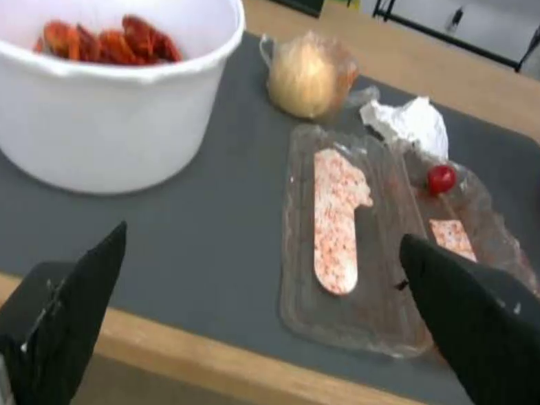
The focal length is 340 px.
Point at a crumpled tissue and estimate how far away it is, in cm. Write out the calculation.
Location: (412, 122)
Opposite edges: (360, 109), (446, 132)
Apparent size = sqrt((446 - 360)^2 + (132 - 109)^2) = 89 px
Actual size ≈ 10.5 cm
Depth = focal length * actual size / apparent size = 340 * 10.5 / 89 = 40.1 cm
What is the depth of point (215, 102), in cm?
37.9
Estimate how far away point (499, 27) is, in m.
2.608
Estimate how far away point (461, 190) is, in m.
0.362
